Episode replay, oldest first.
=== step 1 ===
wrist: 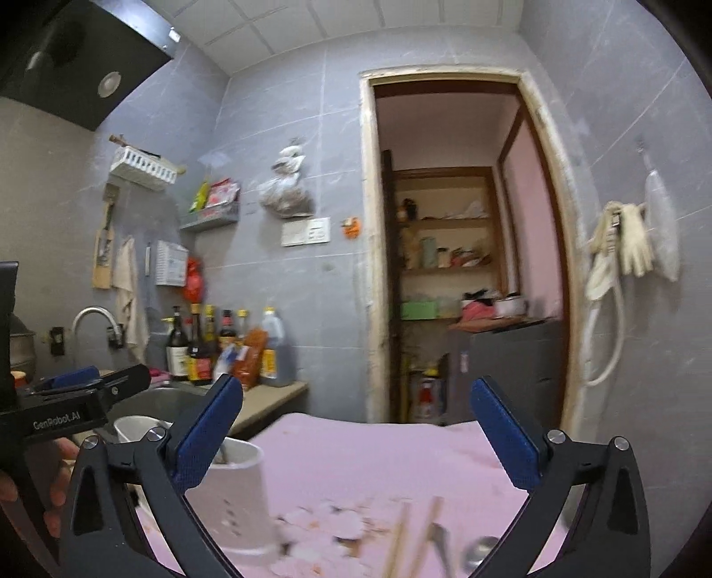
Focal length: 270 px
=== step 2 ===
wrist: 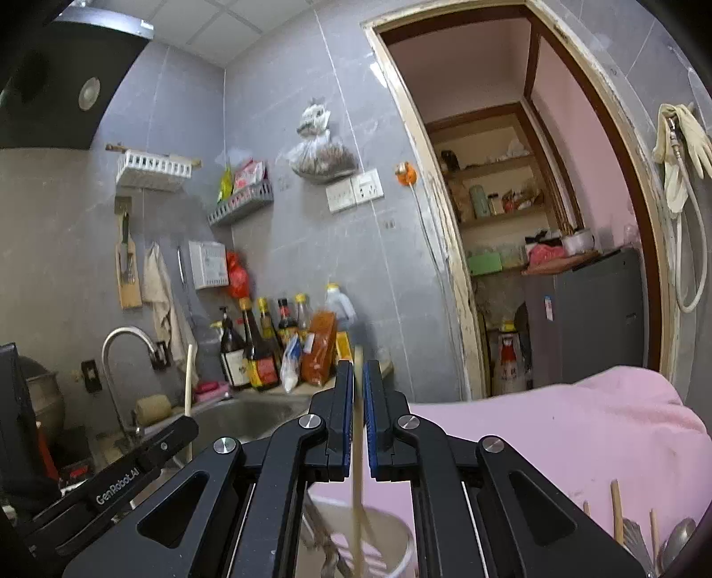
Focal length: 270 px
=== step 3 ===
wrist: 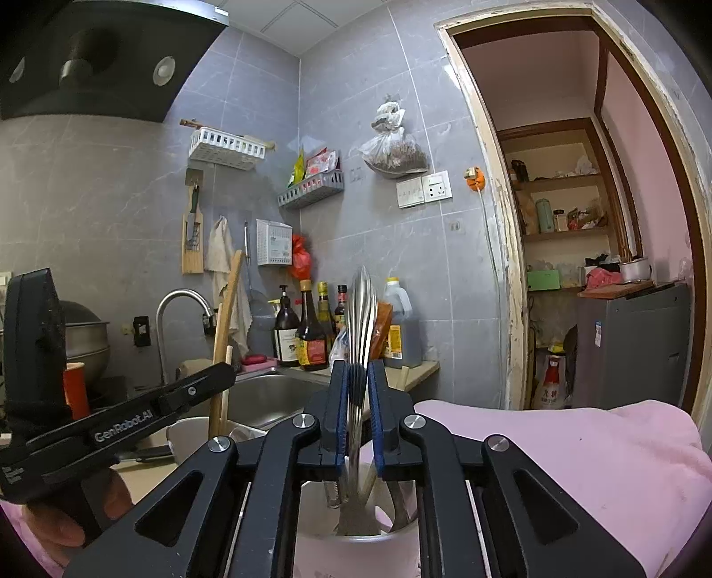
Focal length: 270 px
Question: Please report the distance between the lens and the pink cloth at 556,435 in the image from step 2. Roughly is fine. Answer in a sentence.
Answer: The depth is 0.2 metres.

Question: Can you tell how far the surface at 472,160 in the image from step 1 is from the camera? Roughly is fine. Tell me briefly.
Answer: Close to 1.9 metres.

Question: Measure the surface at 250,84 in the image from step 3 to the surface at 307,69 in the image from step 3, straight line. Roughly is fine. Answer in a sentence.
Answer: I get 0.4 metres.

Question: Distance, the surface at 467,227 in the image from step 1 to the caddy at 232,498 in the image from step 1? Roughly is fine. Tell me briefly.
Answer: About 2.2 metres apart.

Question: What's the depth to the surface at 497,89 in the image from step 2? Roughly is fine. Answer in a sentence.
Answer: I'd estimate 1.4 metres.

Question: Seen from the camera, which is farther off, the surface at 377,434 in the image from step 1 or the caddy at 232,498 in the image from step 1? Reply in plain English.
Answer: The surface at 377,434 in the image from step 1, I'd say.

